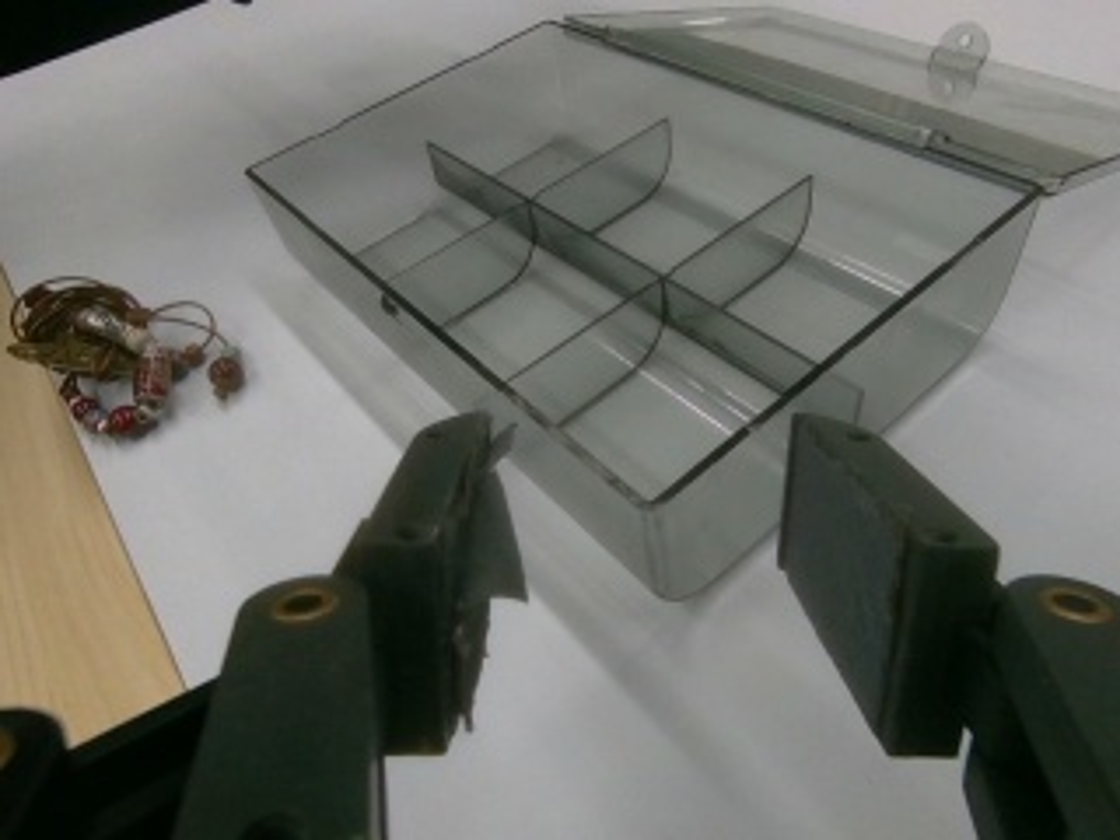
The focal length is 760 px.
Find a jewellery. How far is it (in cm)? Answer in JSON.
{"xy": [82, 323], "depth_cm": 24.2}
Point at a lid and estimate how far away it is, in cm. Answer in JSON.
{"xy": [1048, 131], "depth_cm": 25.9}
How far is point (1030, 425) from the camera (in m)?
0.183
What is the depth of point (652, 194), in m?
0.267
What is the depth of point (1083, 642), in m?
0.060
